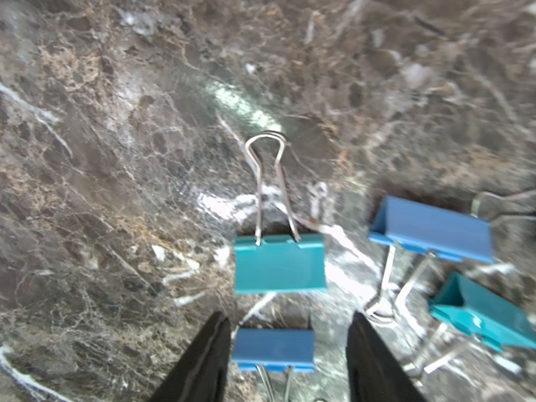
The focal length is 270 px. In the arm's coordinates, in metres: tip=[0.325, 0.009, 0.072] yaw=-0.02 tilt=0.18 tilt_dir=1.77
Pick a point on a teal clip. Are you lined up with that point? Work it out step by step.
Teal clip: at (281, 262)
Spot straight below the gripper: (290, 245)
Gap right in the image ≈ -0.005 m
Gap up in the image ≈ -0.008 m
Image right, in the arm's axes = (cos(yaw), sin(yaw)) = (cos(-0.02), sin(-0.02)) = (1.000, -0.020)
Image up, in the arm's axes = (-sin(yaw), cos(yaw)) = (0.020, 1.000)
Move = gap right × image right + gap up × image up = -0.005 × (1.000, -0.020) + (-0.008) × (0.020, 1.000) = (-0.005, -0.008) m
Goal = tip + move = (0.325, 0.009) + (-0.005, -0.008) = (0.320, 0.001) m
Length of the move = √((-0.005)² + (-0.008)²) = 0.009 m
Lined up (within 0.02 m)? 0.009 < 0.02, so yes
